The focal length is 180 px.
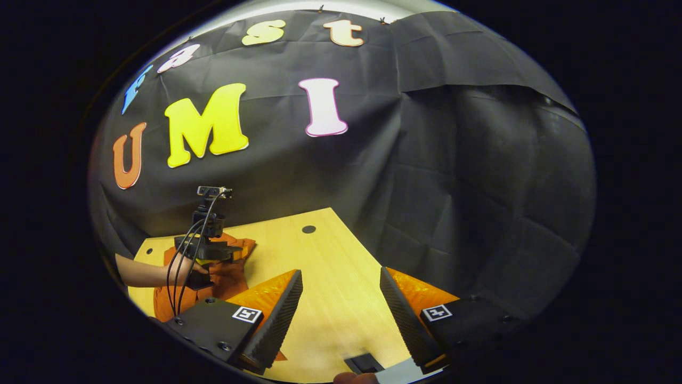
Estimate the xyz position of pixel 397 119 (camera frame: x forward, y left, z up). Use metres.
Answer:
(0.732, -0.271, 0.430)

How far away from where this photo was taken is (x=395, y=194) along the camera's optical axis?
2.852 ft

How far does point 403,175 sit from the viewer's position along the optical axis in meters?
0.799

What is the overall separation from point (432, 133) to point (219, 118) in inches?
33.29

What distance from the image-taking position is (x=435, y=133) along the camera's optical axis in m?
0.582

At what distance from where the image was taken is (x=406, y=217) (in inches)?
32.21

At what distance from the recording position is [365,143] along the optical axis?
0.748 meters

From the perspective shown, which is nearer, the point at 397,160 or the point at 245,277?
the point at 245,277

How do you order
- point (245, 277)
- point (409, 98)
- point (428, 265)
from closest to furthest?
1. point (245, 277)
2. point (409, 98)
3. point (428, 265)

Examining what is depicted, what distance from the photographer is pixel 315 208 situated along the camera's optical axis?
2.655 feet

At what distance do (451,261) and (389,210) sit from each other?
46.8cm

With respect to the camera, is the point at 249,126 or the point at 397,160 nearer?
the point at 249,126

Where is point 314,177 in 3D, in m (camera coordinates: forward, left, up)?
(0.722, 0.119, 0.092)

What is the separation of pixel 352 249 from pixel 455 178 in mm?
492

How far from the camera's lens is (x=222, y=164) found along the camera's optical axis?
0.511 metres

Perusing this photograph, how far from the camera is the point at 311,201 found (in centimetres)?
78.0

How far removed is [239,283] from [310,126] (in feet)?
2.194

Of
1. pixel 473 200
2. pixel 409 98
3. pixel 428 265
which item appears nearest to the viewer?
pixel 473 200

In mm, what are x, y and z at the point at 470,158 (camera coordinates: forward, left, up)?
(475, -464, 156)

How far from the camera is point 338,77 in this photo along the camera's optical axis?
571 mm

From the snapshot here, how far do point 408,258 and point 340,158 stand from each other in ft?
2.264

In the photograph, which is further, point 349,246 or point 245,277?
point 349,246

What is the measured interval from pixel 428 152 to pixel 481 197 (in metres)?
0.315
